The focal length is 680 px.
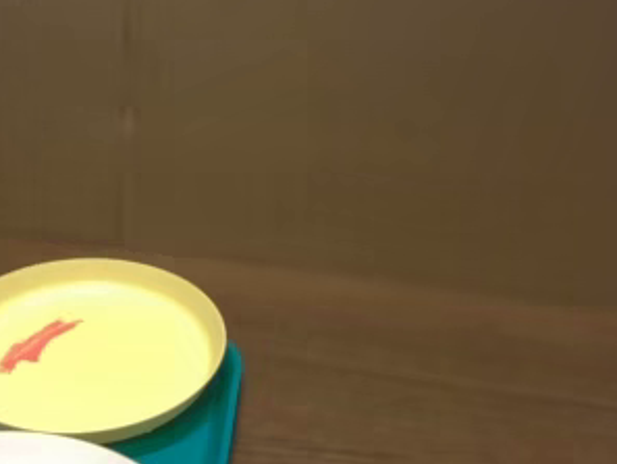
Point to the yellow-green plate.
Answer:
[82,346]

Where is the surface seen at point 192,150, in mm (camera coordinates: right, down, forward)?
(-106, -73, 605)

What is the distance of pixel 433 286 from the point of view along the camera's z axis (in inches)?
24.97

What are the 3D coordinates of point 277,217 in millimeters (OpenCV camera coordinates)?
(-31, -13, 624)

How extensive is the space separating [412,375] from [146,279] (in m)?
0.201

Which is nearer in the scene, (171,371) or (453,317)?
(171,371)

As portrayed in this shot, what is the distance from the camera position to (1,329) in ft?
1.393

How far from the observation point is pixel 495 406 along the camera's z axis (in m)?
0.465

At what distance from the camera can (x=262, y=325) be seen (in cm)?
52.3

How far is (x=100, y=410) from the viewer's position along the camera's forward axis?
1.236ft

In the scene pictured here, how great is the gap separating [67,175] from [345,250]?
0.880 ft

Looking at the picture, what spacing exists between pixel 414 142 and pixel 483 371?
20.2cm

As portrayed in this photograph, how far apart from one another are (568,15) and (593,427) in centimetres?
31.0

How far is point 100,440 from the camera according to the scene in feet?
1.133

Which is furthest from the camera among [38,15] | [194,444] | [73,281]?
[38,15]

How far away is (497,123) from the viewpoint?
1.964 feet

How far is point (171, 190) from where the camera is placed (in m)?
0.616

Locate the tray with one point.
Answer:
(217, 452)

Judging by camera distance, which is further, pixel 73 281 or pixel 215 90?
pixel 215 90
